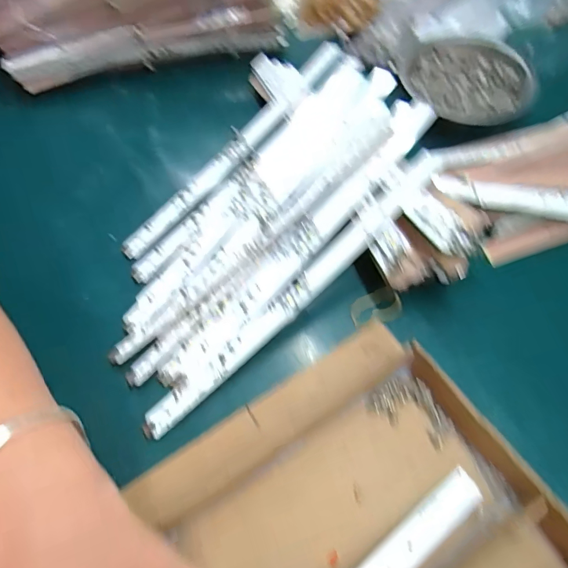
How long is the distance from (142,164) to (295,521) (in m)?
0.340

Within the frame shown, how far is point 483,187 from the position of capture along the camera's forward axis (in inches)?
13.49

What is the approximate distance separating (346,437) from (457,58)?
15.72 inches

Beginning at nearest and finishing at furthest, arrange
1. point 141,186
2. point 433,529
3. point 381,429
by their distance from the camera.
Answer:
1. point 433,529
2. point 381,429
3. point 141,186

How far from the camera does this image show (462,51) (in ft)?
1.454

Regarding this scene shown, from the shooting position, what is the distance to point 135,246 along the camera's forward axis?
1.184 feet

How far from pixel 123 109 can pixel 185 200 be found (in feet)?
0.538

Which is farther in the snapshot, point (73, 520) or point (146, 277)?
point (146, 277)

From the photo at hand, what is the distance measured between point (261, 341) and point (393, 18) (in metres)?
0.396

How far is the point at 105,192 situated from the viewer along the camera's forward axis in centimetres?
40.2

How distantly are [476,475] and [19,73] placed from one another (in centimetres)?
54.4

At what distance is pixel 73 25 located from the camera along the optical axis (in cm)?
42.7

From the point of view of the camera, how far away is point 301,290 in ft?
1.014

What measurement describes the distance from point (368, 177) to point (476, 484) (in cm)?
22.5

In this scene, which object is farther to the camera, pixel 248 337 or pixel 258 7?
pixel 258 7

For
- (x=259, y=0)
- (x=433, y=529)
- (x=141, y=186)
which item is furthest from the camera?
(x=259, y=0)

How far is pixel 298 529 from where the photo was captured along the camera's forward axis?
26.0cm

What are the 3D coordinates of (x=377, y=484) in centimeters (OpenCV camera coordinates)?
(6.0, 12.9, 27.3)

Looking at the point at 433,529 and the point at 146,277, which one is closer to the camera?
the point at 433,529

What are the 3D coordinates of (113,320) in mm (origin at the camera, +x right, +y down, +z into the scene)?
(-132, 29, 331)

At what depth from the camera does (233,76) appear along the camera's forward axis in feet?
1.647

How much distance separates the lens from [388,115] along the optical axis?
1.148 ft

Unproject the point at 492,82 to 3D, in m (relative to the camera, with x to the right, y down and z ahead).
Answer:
(0.213, -0.207, 0.435)
